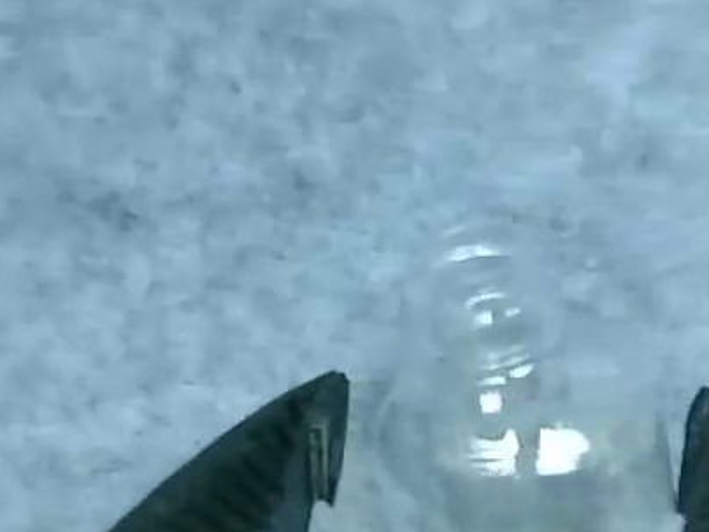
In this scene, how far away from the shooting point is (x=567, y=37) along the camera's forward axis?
0.106 m

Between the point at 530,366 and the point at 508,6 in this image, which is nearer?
the point at 508,6

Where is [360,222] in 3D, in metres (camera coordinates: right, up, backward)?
(0.001, 0.007, -0.121)

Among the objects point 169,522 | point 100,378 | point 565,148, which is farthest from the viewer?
point 100,378

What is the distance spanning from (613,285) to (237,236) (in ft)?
0.194

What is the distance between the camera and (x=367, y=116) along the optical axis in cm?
11.4

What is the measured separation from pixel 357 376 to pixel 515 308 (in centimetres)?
2.9

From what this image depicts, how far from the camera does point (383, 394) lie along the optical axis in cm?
13.4

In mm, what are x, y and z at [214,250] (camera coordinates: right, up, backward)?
(-22, 2, -126)

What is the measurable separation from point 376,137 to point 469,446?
57 millimetres

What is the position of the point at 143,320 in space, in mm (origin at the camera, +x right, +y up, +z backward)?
(-34, -9, -133)

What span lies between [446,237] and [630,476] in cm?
5.5

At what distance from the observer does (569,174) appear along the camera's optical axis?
11.4 centimetres

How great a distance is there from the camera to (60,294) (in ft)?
0.437

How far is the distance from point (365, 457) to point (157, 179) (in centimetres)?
5.9

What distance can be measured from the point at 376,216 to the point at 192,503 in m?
0.049

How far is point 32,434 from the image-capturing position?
0.147m

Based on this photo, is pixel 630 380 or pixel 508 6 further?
pixel 630 380

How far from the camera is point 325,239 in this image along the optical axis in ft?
0.403

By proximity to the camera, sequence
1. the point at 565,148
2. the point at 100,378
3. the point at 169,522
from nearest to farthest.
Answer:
the point at 169,522
the point at 565,148
the point at 100,378

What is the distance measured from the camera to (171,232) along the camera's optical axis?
126 millimetres

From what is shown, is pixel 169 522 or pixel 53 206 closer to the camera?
pixel 169 522

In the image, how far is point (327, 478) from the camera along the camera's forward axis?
114mm
